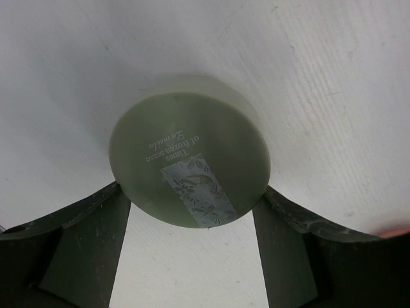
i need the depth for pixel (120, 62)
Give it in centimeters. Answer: 12.4 centimetres
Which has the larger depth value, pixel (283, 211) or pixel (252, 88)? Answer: pixel (252, 88)
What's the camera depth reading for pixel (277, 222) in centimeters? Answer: 9.7 centimetres
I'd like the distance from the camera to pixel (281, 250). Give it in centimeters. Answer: 9.2 centimetres
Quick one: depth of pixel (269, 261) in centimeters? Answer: 10.8 centimetres
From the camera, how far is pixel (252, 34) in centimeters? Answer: 11.1 centimetres
